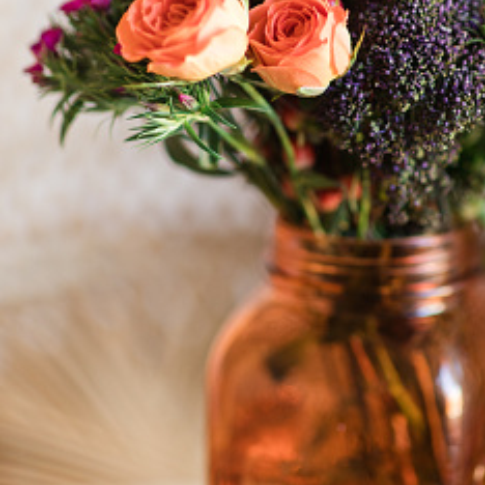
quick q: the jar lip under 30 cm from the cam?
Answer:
no
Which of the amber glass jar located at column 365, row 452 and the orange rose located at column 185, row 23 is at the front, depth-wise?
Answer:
the orange rose
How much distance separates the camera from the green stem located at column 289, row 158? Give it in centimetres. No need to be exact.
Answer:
55 cm
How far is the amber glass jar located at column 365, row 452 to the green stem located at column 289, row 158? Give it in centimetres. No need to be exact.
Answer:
10 cm
